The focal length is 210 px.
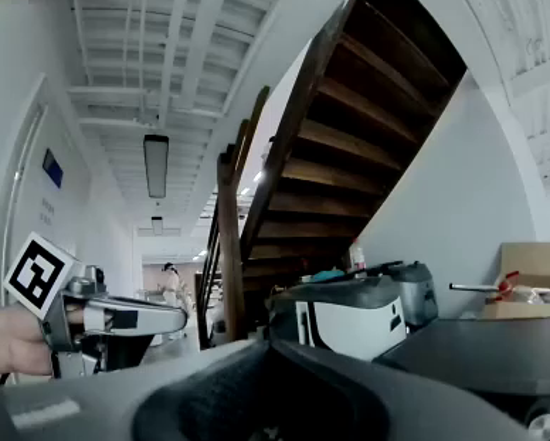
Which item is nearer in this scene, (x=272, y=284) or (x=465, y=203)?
(x=465, y=203)

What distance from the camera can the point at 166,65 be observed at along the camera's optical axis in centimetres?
98.0

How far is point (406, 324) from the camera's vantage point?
1257 mm

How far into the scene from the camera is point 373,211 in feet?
6.905

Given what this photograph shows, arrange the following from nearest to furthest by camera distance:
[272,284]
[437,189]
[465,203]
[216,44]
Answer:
[216,44] < [465,203] < [437,189] < [272,284]

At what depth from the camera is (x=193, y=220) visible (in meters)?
4.016

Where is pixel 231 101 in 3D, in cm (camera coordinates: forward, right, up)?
(144.4, -30.9, 87.1)

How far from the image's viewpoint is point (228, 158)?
2.047 metres

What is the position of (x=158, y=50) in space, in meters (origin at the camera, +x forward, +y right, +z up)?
(1.149, -0.785, 1.183)

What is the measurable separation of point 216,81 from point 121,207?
8.332 ft

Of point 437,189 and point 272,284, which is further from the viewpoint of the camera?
point 272,284

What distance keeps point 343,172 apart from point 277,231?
753 mm

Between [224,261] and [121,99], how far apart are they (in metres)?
1.491

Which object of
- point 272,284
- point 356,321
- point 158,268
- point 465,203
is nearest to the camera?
point 356,321

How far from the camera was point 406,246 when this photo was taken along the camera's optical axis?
1836mm

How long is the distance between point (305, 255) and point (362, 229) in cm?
68.6

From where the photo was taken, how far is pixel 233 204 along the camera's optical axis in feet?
6.451

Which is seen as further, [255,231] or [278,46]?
[255,231]

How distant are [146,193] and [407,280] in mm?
3522

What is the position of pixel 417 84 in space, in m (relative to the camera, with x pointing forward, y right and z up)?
(1.375, 1.122, 1.090)

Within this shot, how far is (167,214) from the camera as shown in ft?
13.161

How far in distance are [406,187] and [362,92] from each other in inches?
39.40

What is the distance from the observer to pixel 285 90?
1.398 m
